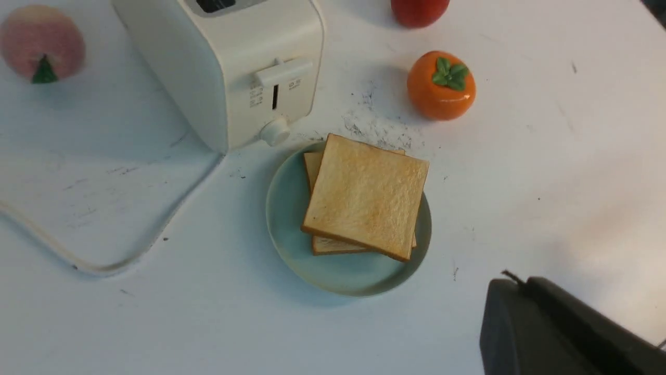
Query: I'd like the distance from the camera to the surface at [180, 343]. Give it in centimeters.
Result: 42.9 centimetres
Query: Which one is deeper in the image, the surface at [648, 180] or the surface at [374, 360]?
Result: the surface at [648, 180]
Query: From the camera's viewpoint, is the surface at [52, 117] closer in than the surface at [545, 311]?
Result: no
